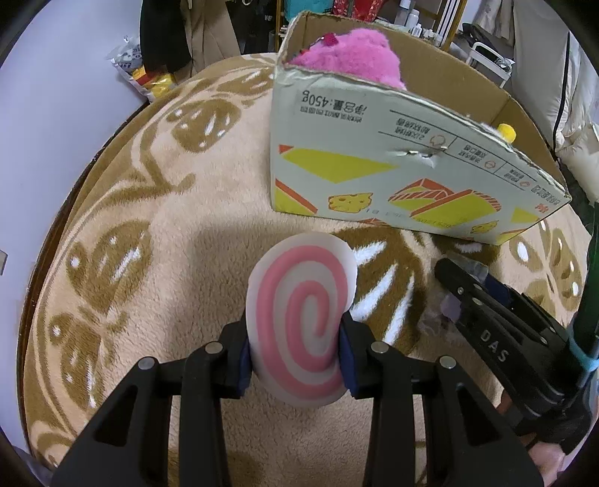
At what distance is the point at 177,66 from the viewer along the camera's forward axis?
0.599 meters

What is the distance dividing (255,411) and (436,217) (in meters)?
0.184

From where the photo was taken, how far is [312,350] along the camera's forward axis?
0.283 ft

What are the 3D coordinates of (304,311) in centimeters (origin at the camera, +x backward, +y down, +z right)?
(-9.1, 2.7, 0.3)

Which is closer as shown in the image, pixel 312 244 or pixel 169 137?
pixel 312 244

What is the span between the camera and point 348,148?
3.96 inches

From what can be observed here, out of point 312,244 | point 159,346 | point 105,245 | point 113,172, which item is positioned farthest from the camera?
point 113,172

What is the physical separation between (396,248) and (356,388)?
12.9 cm

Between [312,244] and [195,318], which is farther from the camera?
[195,318]

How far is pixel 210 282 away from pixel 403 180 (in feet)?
0.451

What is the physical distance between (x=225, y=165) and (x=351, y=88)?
148 mm

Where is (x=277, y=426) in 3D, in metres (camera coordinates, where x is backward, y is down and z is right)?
(-0.116, 0.119, -0.012)

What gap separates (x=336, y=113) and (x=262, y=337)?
94 mm

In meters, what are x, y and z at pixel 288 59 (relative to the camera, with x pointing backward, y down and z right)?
(-0.076, -0.080, -0.003)

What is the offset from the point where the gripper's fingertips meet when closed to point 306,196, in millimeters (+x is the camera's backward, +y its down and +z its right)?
(-13, -65, 6)

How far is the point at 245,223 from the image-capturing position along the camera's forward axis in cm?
16.8

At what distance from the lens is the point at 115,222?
17.0 cm

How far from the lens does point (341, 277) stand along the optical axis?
0.098 metres

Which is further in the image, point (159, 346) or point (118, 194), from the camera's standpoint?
point (118, 194)

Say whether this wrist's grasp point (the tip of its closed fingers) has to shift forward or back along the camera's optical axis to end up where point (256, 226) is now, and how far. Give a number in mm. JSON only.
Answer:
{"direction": "forward", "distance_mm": 37}

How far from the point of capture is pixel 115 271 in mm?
151

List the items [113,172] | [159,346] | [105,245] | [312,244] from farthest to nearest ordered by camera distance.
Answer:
[113,172]
[105,245]
[159,346]
[312,244]

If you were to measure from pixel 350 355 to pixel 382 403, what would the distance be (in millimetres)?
26

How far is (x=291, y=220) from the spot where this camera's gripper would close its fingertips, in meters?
0.066

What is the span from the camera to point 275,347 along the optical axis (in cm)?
8.4

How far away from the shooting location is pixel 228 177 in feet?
0.606

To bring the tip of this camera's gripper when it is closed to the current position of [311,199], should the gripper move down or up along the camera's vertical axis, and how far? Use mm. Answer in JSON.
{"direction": "up", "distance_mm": 64}
